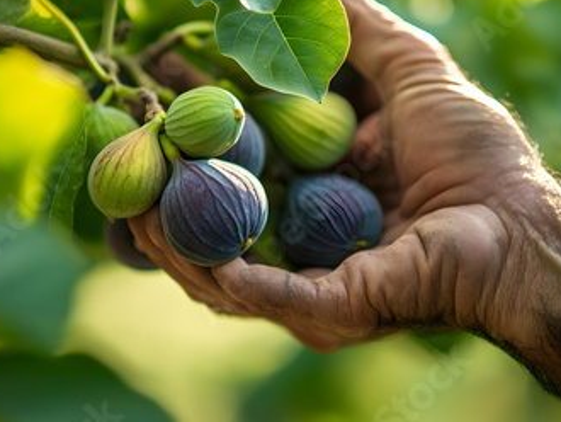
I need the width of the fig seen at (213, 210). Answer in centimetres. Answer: 4.5 cm
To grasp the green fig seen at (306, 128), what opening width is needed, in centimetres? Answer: 3.6 cm
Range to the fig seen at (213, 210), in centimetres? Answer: 49.5 cm
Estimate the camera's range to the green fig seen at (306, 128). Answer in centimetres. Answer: 55.5 cm
